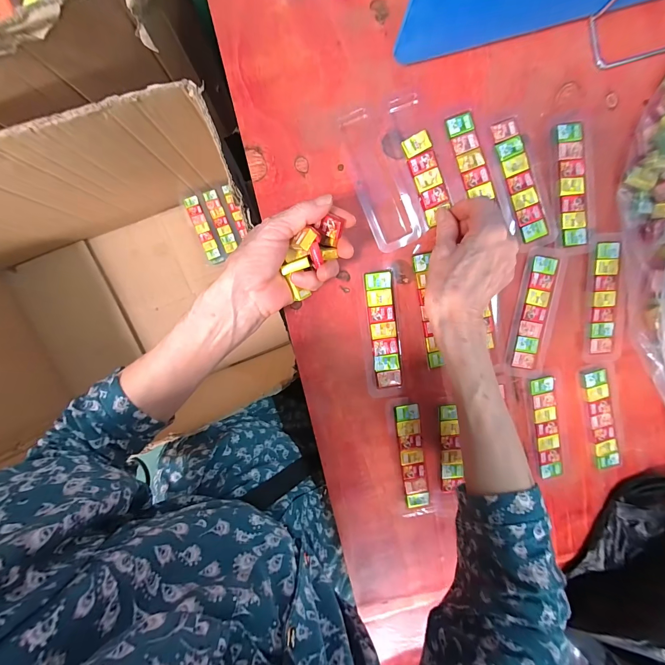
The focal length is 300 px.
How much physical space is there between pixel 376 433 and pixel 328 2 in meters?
0.423

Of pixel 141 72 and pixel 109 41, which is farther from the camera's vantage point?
pixel 141 72

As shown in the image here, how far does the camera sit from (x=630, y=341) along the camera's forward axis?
1.087 feet

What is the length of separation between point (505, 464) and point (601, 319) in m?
0.220

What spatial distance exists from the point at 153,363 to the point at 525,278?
367mm

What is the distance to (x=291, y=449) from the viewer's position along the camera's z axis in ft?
1.260

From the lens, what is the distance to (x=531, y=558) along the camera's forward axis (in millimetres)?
218

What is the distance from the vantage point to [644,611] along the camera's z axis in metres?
0.296

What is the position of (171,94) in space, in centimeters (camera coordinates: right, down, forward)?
(-18.4, -27.0, 34.4)

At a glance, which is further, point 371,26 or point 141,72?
point 141,72

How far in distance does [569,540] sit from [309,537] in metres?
0.319

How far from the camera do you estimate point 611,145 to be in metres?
0.314

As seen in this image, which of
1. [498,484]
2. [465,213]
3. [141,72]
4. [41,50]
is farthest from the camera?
[141,72]

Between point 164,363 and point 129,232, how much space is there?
0.535 metres

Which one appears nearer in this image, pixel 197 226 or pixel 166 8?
pixel 166 8

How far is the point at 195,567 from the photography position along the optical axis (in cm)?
20.9

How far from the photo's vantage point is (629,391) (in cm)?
34.8

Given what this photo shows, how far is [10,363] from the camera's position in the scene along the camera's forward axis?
57.4 centimetres

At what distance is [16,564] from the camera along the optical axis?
148 mm

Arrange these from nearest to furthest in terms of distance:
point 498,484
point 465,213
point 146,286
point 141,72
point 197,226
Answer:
1. point 498,484
2. point 465,213
3. point 141,72
4. point 197,226
5. point 146,286

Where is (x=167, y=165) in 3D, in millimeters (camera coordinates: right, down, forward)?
(-265, -268, 486)

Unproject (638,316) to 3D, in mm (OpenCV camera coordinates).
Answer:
(332, -17, 327)

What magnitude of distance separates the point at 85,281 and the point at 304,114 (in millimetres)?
615
